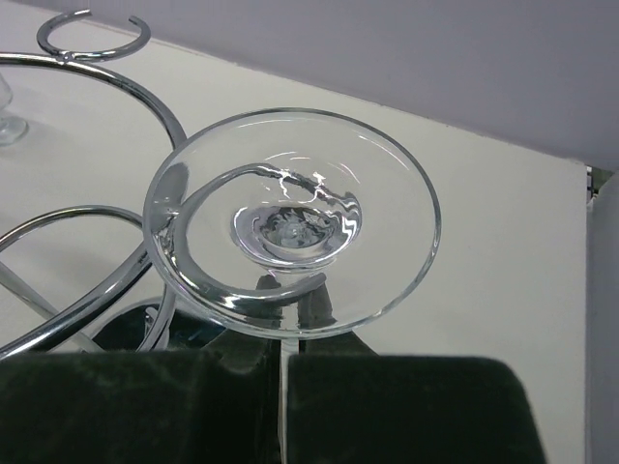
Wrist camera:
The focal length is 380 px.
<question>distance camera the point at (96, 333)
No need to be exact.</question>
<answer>The point at (96, 333) sits about 0.31m away.</answer>
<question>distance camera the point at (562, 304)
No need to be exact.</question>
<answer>The point at (562, 304) sits about 0.36m away.</answer>
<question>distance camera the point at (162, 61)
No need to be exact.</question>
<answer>The point at (162, 61) sits about 0.60m away.</answer>
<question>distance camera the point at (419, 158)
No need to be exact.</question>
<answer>The point at (419, 158) sits about 0.48m away.</answer>
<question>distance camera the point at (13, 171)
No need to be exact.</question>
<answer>The point at (13, 171) sits about 0.44m away.</answer>
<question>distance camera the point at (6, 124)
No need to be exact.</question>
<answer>The point at (6, 124) sits about 0.47m away.</answer>
